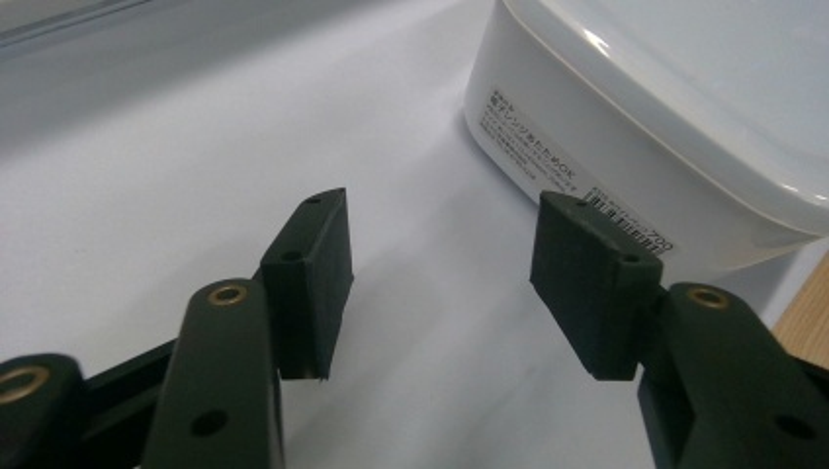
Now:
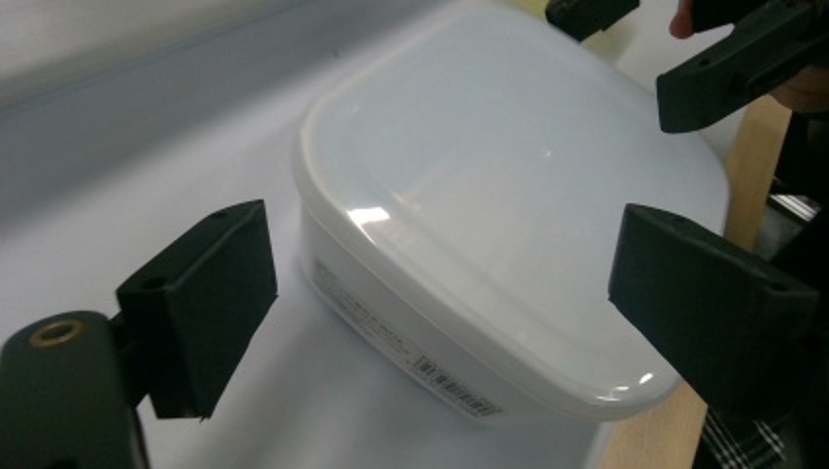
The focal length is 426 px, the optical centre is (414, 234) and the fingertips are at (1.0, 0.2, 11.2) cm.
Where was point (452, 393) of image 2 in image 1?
[620, 232]
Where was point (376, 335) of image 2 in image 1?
[541, 174]
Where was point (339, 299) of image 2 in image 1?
[507, 139]
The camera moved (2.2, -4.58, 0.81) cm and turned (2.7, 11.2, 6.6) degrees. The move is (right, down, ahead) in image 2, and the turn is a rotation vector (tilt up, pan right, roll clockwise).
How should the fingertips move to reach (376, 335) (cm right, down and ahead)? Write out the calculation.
Match in image 1: (541, 174)
Lens distortion: small
Corrected for the turn = (541, 174) rotated by (-2.7, -11.2, -6.6) degrees = (448, 187)
Parallax in y = 187 - 335 = -148 px
Pixels from centre = 187 - 234 = -47 px
Depth = (focal length * move down - pixels from centre * move ahead) / parallax = (426 * (-4.58) - (-47) * 0.81) / (-148) = (-1951.08 - (-38.07)) / (-148) = -1913.01 / (-148) = 12.9 cm
Right of the camera = (x - centre x) * depth / focal length = (376 - 414) * 12.9 / 426 = -1.2 cm
Down from the camera = (y - centre y) * depth / focal length = (335 - 234) * 12.9 / 426 = 3.1 cm
From the fingertips = (right, down, depth) - fingertips = (-1.2, 3.1, 12.9) - (1.0, 0.2, 11.2) = (-2.2, 2.9, 1.7) cm
Would closing now pinch that exact spot? no
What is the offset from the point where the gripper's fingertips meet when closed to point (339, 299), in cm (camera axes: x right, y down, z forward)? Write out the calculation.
Match in image 1: (507, 139)
Lens distortion: small
Corrected for the turn = (507, 139) rotated by (-2.7, -11.2, -6.6) degrees = (412, 157)
Parallax in y = 157 - 299 = -142 px
Pixels from centre = 157 - 234 = -77 px
Depth = (focal length * move down - pixels from centre * move ahead) / parallax = (426 * (-4.58) - (-77) * 0.81) / (-142) = (-1951.08 - (-62.37)) / (-142) = -1888.71 / (-142) = 13.3 cm
Right of the camera = (x - centre x) * depth / focal length = (339 - 414) * 13.3 / 426 = -2.3 cm
Down from the camera = (y - centre y) * depth / focal length = (299 - 234) * 13.3 / 426 = 2.0 cm
From the fingertips = (right, down, depth) - fingertips = (-2.3, 2.0, 13.3) - (1.0, 0.2, 11.2) = (-3.3, 1.8, 2.1) cm
Would closing now pinch that exact spot? no
